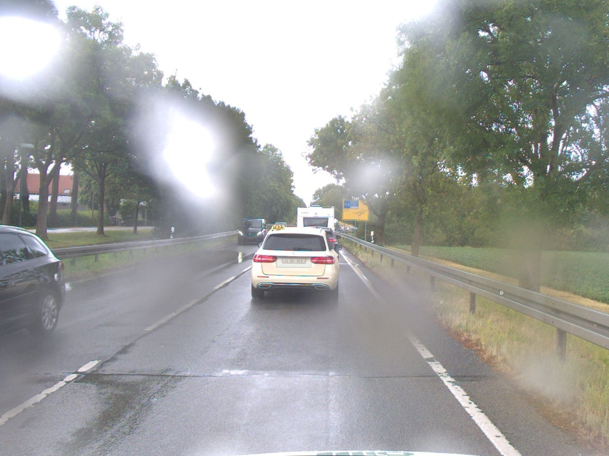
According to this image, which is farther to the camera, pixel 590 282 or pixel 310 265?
pixel 590 282

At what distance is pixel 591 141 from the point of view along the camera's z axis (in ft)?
39.2

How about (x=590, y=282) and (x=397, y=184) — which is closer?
(x=590, y=282)

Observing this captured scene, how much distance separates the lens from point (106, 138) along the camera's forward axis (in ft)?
123

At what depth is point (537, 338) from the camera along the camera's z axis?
857 cm

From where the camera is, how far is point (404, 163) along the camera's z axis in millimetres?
33130

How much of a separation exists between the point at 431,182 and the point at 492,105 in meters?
22.9

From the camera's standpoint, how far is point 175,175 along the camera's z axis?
45.1m

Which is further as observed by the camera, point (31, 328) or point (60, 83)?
point (60, 83)

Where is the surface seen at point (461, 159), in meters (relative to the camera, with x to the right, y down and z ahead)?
(4.20, -1.76, 16.22)

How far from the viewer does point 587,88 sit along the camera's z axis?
14.5 metres

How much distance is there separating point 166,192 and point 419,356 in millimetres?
38564

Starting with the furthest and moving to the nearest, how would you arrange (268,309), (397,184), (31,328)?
(397,184), (268,309), (31,328)

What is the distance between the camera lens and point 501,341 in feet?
25.3

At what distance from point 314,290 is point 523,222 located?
4803 mm

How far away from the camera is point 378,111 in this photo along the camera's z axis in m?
33.5

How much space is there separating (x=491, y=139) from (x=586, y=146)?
237cm

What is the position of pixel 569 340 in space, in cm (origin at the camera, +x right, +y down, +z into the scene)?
(294, 120, 671)

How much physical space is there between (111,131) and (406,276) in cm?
2415

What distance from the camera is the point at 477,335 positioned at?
8.49 meters

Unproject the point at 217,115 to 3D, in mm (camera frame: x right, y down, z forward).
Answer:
(-6259, -7721, 44576)

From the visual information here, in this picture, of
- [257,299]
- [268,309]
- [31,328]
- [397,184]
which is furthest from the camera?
[397,184]

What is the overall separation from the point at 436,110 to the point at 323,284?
5295 millimetres
